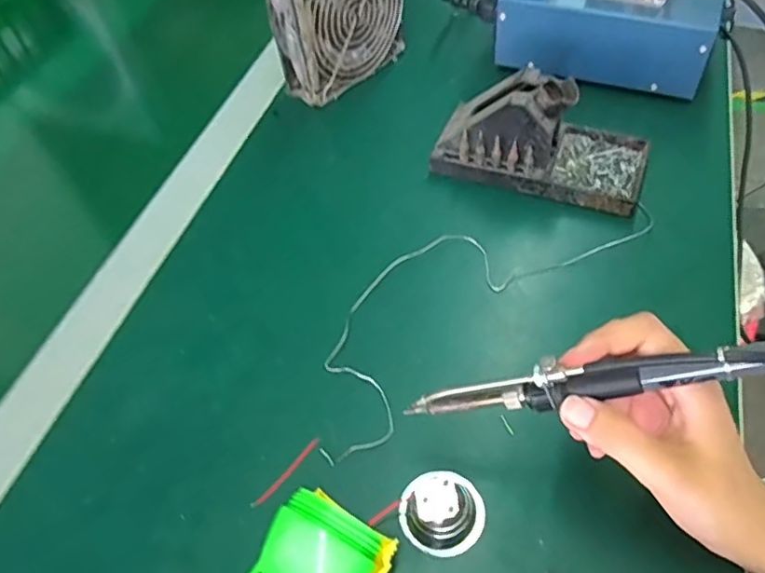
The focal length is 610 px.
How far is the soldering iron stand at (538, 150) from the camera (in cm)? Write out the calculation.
Edges: (451, 114), (647, 161)
True size: about 15.3 cm
Apparent size = sqrt((647 - 451)^2 + (161 - 114)^2) = 202 px
Depth = focal length * true size / apparent size = 610 * 15.3 / 202 = 46.2 cm
